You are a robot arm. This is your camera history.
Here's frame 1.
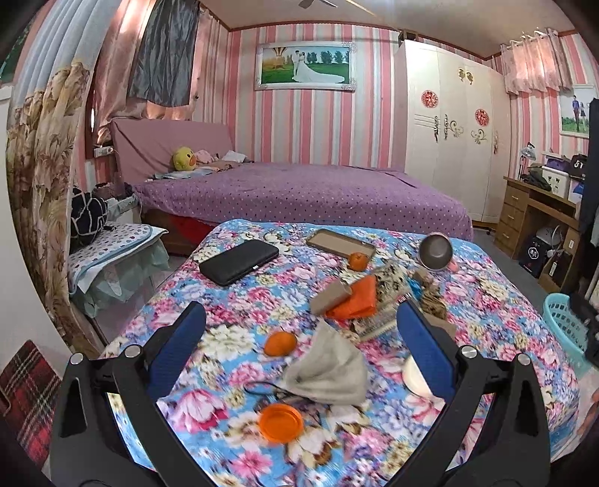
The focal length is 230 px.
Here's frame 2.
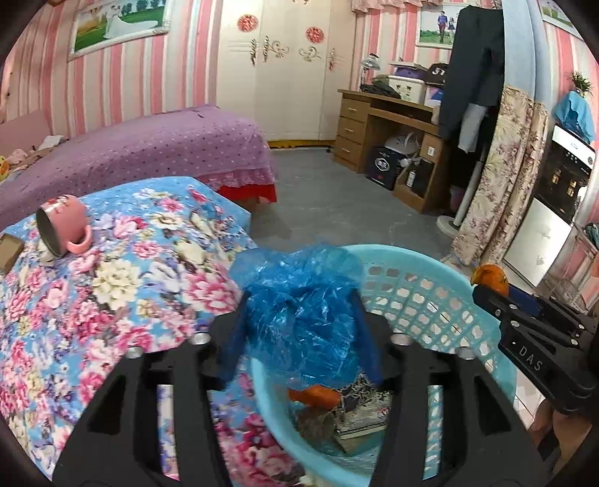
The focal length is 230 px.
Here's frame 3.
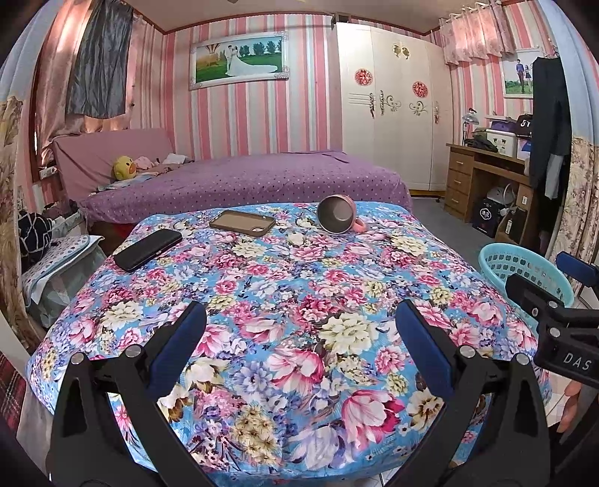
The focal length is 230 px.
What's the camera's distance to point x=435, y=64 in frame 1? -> 1.69 metres.
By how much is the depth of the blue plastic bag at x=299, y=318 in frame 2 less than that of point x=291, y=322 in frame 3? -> 0.16 metres.
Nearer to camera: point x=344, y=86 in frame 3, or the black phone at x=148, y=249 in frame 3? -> The black phone at x=148, y=249 in frame 3.
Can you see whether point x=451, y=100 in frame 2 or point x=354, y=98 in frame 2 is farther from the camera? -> Point x=354, y=98 in frame 2.
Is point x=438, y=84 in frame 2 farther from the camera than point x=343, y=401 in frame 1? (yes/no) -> Yes.
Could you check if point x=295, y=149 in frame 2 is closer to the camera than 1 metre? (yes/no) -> No.
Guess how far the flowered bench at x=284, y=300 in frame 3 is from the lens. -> 0.29 metres.
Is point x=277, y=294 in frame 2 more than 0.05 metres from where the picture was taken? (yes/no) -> Yes.
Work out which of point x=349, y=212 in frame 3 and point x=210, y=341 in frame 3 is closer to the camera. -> Point x=210, y=341 in frame 3.
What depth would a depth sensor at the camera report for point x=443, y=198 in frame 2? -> 1.45 metres.
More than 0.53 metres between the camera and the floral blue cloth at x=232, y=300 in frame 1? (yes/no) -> No.
